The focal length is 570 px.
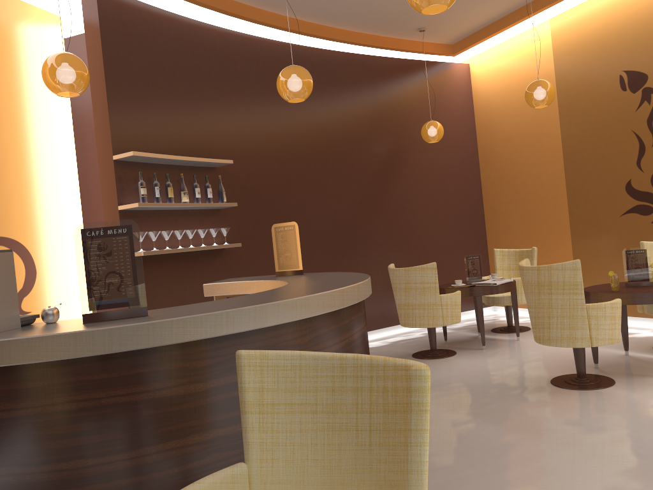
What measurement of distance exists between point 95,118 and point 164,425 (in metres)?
3.67

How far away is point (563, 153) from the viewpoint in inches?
285

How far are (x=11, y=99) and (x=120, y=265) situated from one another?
11.4ft

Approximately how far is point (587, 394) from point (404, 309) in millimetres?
2091

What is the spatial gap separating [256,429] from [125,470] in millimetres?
745

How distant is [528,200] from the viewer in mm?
7804

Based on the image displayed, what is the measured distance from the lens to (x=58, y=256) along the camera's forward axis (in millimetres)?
5278

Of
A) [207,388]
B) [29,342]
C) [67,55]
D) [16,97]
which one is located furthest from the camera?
[16,97]

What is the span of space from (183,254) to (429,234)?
381 cm

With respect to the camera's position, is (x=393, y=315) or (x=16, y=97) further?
(x=393, y=315)

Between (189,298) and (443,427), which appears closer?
(443,427)

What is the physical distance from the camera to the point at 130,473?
7.15ft

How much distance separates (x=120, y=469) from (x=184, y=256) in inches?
141

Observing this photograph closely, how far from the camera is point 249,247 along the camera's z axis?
20.7 feet

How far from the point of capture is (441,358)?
5.89 meters

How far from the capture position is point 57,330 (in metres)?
2.19

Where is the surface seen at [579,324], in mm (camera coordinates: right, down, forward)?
(1890, 593, 4227)

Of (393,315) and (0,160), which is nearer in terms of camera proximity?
(0,160)

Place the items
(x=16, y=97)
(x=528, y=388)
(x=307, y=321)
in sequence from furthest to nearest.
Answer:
(x=16, y=97)
(x=528, y=388)
(x=307, y=321)

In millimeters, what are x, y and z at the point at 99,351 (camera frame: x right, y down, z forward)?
(-847, 399, 2113)

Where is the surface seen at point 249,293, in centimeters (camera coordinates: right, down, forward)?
(-58, 36, 427)

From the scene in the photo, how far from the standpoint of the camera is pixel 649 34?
6.12m

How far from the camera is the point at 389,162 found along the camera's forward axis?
25.5 ft
